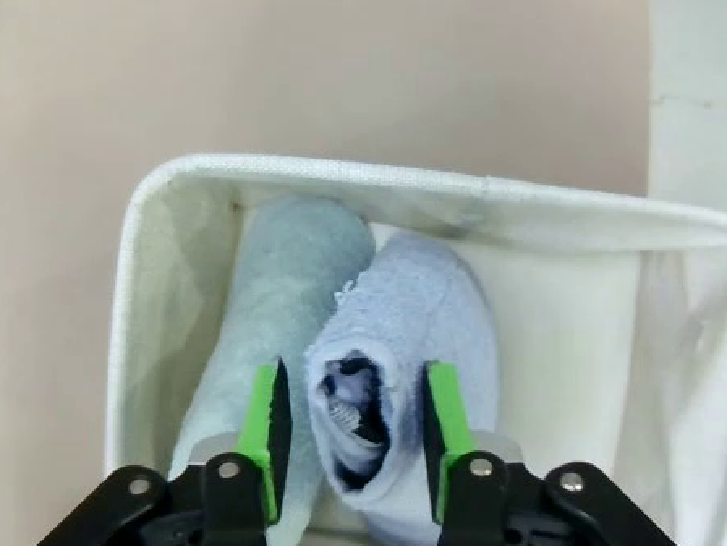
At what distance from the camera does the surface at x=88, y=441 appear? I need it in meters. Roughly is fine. Its depth is about 0.37 m.
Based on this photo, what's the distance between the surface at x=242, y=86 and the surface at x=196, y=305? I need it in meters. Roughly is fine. Somewhere around 0.15 m.
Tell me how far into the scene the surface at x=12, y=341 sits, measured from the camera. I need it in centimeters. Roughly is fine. The depth is 37 cm.
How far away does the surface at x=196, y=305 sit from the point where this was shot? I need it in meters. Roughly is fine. Approximately 0.31 m.
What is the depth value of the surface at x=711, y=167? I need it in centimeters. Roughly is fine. Approximately 123 cm.
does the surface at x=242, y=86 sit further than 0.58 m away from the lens no
